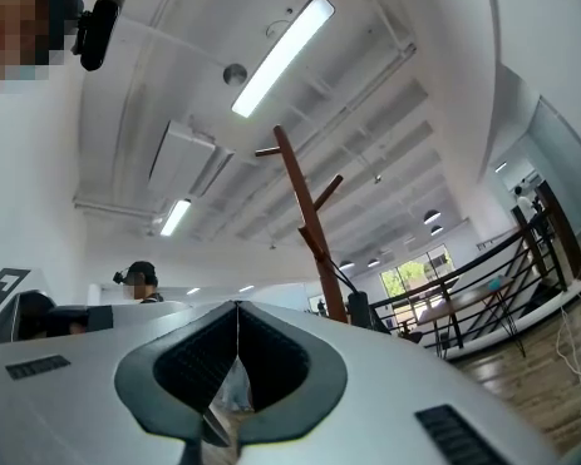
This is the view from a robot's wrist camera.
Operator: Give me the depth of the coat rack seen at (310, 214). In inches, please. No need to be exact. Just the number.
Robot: 16
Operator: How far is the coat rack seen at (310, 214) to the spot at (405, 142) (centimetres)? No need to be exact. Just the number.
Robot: 400
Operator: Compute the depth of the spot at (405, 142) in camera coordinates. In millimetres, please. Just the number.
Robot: 3290
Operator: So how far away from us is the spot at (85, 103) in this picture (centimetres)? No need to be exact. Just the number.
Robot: 82
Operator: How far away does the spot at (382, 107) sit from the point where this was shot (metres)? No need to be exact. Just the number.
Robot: 2.50
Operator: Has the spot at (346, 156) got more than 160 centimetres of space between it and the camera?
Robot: Yes.
